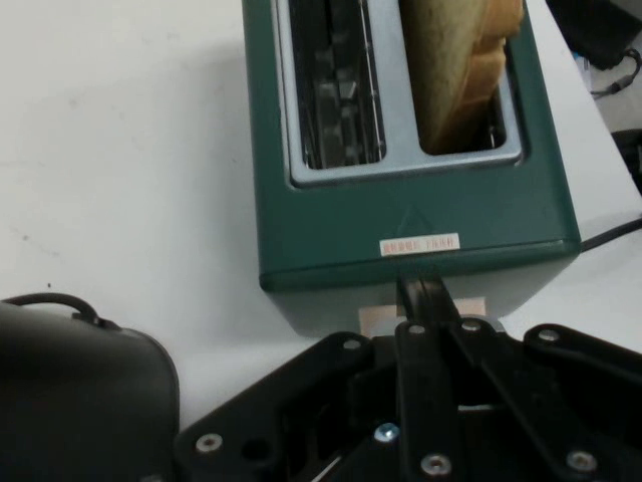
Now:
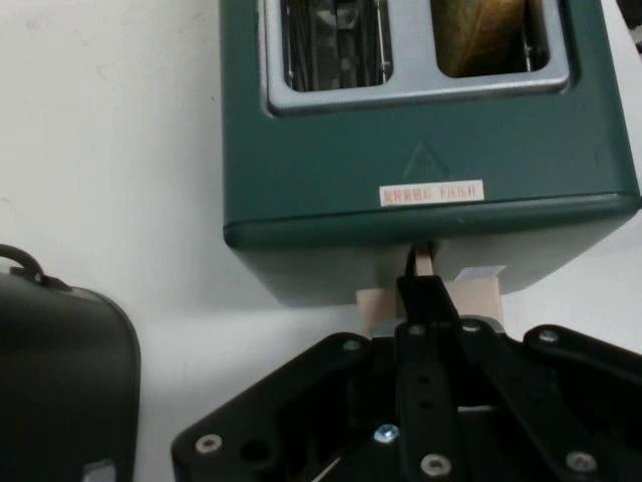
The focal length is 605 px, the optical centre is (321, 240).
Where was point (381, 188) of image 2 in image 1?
[381, 242]
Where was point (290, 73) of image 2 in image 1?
[306, 153]
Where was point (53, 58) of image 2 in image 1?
[94, 129]
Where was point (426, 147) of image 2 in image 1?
[414, 209]
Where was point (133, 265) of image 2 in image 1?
[169, 307]
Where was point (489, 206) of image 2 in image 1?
[463, 253]
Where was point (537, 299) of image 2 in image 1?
[520, 325]
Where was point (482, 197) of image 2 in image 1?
[458, 246]
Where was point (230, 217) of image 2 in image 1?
[265, 268]
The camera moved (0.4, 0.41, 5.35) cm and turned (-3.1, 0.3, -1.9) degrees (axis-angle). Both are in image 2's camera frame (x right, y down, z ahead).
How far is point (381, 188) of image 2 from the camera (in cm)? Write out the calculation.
Same point in image 1: (381, 242)
Lens distortion: small
Without the rotation = (381, 242) rotated by (3.1, -0.3, 1.9) degrees = (378, 211)
Shift in y = 211 − 188 = 23 px
Pixels from centre = 211 − 240 = -29 px
Depth = (focal length × move down − pixels from centre × move ahead) ÷ shift = (605 × 0.41 − (-29) × 5.35) ÷ 23 = (248.05 − (-155.15)) ÷ 23 = 403.2 ÷ 23 = 17.5 cm
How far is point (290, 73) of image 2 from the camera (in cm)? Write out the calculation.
Same point in image 1: (306, 153)
Lens distortion: small
Without the rotation = (306, 153) rotated by (3.1, -0.3, 1.9) degrees = (306, 119)
Shift in y = 119 − 73 = 46 px
Pixels from centre = 119 − 240 = -121 px
Depth = (focal length × move down − pixels from centre × move ahead) ÷ shift = (605 × 0.41 − (-121) × 5.35) ÷ 46 = (248.05 − (-647.35)) ÷ 46 = 895.4 ÷ 46 = 19.5 cm
